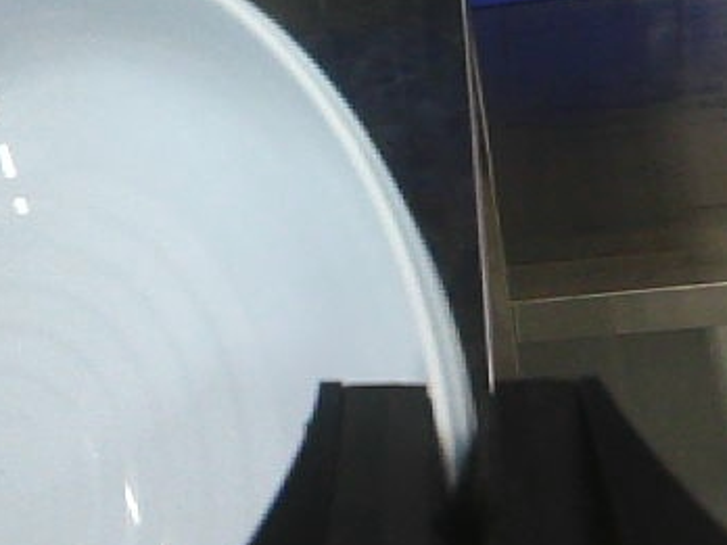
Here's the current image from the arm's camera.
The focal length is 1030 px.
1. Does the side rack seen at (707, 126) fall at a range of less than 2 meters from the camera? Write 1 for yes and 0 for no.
1
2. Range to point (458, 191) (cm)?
Point (458, 191) sits about 36.9 centimeters away.
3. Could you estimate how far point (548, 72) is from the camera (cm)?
103.9 centimeters, roughly.
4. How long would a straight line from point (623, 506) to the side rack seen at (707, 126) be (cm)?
About 91.5 centimeters, straight-line.
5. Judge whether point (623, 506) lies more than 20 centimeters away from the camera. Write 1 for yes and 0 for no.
0
